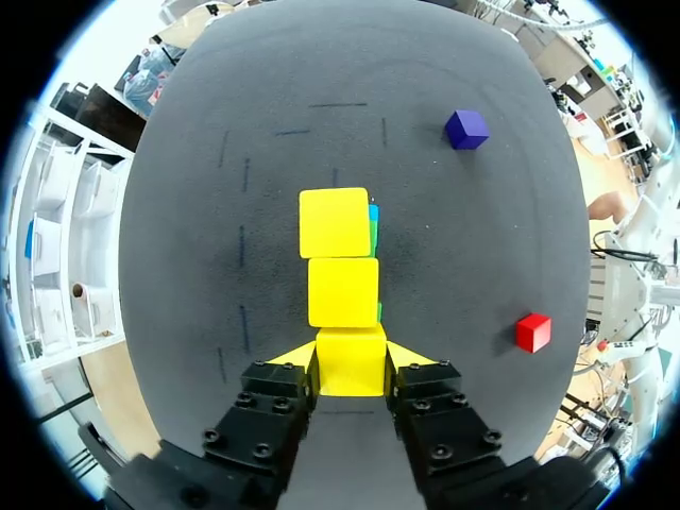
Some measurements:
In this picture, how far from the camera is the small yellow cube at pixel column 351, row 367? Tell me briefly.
The depth is 0.092 m.

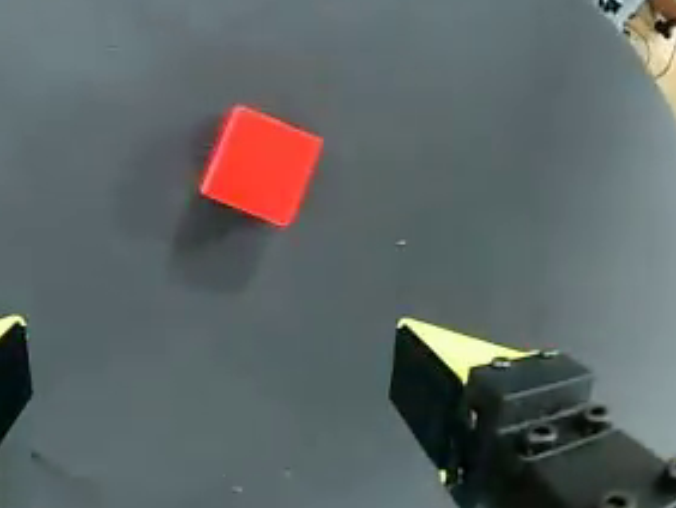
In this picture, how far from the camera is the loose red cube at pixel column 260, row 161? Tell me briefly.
The depth is 0.153 m.

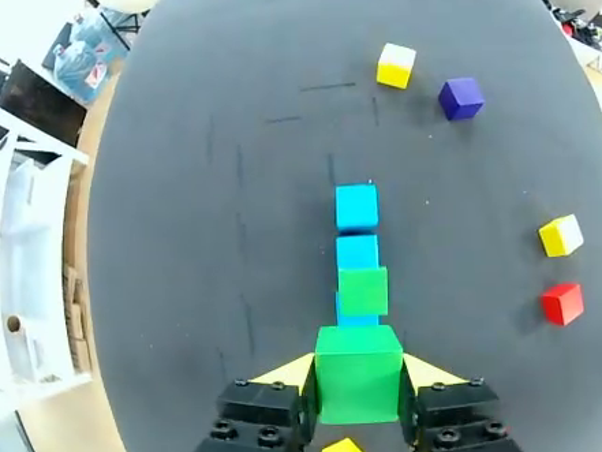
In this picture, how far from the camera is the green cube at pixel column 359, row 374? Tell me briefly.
The depth is 0.093 m.

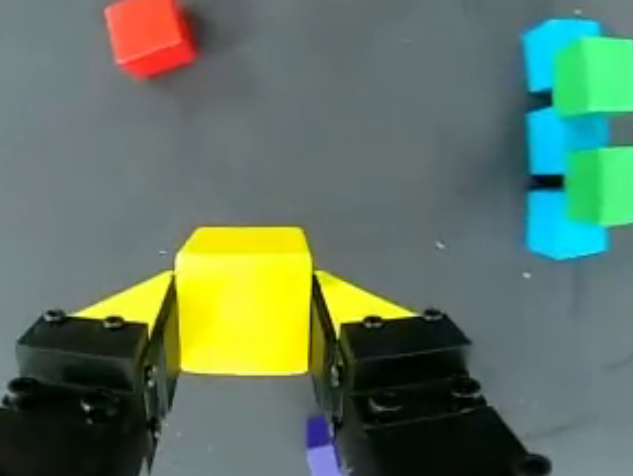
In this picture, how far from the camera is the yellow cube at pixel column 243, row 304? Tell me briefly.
The depth is 0.104 m.

